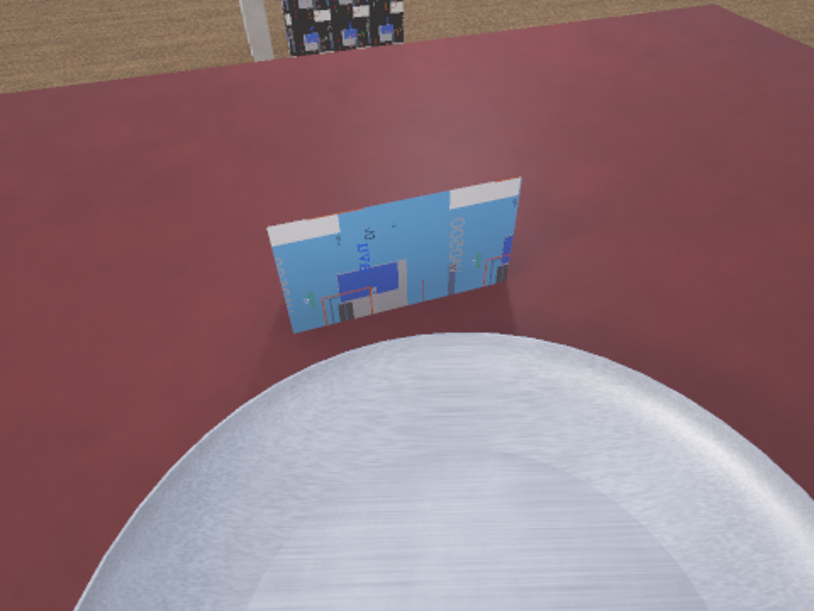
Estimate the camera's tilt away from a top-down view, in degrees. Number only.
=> 45
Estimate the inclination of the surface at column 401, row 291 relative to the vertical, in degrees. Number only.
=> 0
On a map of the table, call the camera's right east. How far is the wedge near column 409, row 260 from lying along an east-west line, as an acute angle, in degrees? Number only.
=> 18
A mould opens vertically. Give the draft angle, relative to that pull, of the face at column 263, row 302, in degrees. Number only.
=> 90
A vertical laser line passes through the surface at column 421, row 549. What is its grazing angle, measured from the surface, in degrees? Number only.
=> 90
